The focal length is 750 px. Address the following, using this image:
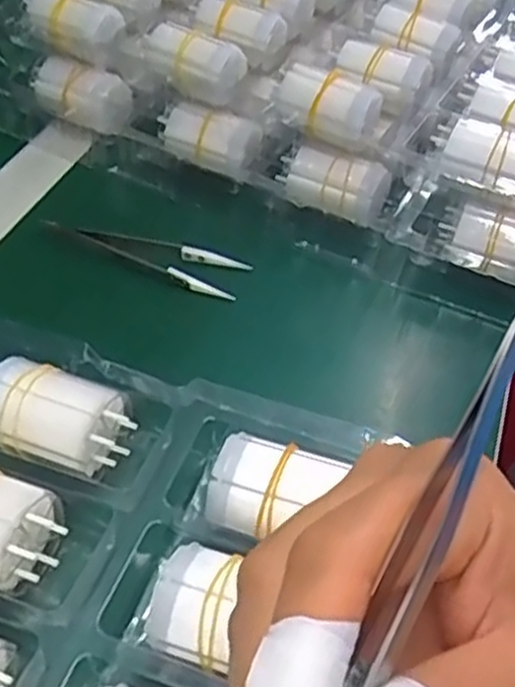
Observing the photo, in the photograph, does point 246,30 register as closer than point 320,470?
No

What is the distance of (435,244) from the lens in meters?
0.42

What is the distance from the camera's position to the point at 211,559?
0.915ft

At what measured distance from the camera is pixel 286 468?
30.0cm

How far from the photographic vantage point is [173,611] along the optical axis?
0.877 ft

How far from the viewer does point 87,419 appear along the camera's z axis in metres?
0.32

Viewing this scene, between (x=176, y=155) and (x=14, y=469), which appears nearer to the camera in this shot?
(x=14, y=469)

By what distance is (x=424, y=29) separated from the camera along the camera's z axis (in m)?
0.49

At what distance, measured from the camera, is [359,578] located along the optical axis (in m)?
0.15

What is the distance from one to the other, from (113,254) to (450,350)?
201mm

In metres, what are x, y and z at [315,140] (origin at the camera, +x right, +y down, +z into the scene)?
(0.034, -0.121, 0.438)

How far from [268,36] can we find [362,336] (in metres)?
0.21

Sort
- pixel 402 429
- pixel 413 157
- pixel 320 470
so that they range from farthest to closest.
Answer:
pixel 402 429
pixel 413 157
pixel 320 470

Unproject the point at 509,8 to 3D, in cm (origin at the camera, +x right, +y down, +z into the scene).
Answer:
(18.9, -25.2, 54.0)

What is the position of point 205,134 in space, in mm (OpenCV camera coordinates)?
(-32, -130, 464)

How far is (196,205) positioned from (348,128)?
108mm

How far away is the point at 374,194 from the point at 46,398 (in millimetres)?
221

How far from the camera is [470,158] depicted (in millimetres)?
399

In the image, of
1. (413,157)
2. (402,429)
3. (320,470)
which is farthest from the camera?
(402,429)

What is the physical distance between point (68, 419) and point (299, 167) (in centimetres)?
21.0

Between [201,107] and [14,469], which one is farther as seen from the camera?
[201,107]

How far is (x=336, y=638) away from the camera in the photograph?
141mm

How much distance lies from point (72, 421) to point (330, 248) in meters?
0.19
